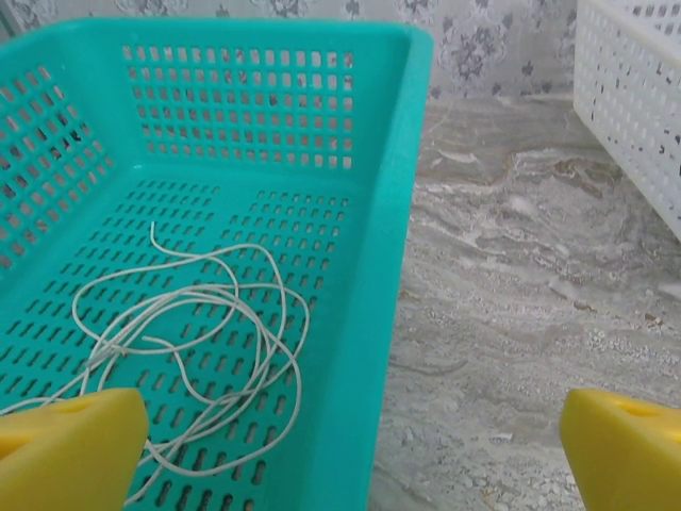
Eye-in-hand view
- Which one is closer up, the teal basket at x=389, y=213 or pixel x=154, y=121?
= teal basket at x=389, y=213
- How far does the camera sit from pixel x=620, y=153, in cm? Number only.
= 29.8
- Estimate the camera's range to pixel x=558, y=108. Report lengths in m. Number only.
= 0.386
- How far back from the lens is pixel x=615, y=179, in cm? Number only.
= 30.9
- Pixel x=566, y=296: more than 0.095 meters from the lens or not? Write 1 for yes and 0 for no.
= 1
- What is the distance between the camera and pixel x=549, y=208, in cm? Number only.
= 28.9
